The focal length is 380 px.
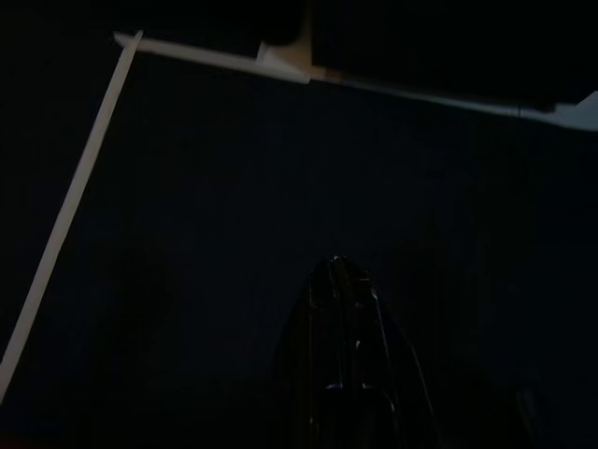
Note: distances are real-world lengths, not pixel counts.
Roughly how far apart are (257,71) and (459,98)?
17.01 inches

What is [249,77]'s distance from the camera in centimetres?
79.8

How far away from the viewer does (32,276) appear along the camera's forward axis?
0.657 m

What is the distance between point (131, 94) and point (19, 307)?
0.445 meters

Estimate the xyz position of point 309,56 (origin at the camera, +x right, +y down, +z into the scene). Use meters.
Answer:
(0.014, -0.356, 0.821)

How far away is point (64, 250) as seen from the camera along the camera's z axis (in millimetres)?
667

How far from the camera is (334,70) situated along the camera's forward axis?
2.681ft

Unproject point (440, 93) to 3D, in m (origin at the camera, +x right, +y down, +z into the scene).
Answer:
(0.297, -0.279, 0.825)

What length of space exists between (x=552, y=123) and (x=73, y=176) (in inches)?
38.27

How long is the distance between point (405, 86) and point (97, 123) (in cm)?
64.0

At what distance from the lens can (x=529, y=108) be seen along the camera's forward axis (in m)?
0.806

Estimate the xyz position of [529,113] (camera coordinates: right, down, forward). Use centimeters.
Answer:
(48.0, -23.0, 80.8)

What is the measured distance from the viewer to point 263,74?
80.1 centimetres

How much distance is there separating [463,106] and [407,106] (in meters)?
0.124

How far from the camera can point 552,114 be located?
2.641ft

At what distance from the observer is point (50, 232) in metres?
0.684

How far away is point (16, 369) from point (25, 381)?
2.4 cm

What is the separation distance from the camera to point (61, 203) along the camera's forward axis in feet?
2.307
